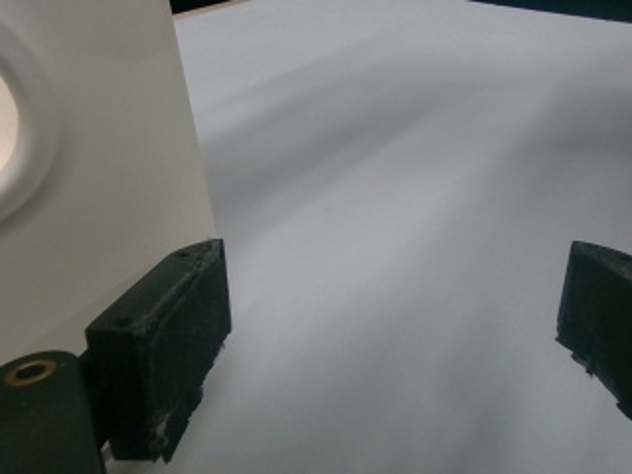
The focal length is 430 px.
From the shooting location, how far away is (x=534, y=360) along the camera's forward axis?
0.143 meters

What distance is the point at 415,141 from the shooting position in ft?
0.861

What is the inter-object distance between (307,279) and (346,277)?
0.016m

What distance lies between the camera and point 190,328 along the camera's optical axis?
2.89 inches

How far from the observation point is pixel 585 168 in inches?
9.15

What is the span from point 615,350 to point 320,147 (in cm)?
20.8

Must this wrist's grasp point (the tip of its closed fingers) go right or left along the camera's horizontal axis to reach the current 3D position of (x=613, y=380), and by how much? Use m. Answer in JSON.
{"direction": "right", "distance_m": 0.034}

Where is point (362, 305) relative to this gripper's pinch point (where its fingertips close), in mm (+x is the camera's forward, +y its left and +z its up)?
(54, 2, -19)

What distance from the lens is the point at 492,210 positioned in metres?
0.208

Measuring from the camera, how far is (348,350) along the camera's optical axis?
0.494ft

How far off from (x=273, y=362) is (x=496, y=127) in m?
0.216

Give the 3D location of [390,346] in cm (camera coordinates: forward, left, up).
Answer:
(15.1, -2.7, -3.9)

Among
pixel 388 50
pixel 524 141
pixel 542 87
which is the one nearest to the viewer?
pixel 524 141

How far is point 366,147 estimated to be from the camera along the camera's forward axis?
0.848 ft

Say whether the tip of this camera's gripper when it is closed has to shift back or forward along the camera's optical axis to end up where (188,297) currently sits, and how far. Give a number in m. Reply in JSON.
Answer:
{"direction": "back", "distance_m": 0.038}

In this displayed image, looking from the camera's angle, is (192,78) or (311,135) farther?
(192,78)

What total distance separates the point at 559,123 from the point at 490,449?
0.778ft

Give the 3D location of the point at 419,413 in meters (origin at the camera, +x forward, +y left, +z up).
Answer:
(0.132, -0.033, -0.055)

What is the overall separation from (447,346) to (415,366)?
15mm

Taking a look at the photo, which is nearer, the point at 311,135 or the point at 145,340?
the point at 145,340

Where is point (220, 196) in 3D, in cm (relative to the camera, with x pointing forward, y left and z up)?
(22.5, 4.8, 2.1)

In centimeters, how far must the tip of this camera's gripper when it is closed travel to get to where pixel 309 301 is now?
6.4

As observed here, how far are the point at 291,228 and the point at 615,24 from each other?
479mm

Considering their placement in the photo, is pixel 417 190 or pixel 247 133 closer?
pixel 417 190

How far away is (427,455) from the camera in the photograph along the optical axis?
0.400 ft

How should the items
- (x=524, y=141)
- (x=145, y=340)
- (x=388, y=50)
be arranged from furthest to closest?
1. (x=388, y=50)
2. (x=524, y=141)
3. (x=145, y=340)

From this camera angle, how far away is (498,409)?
13.1 centimetres
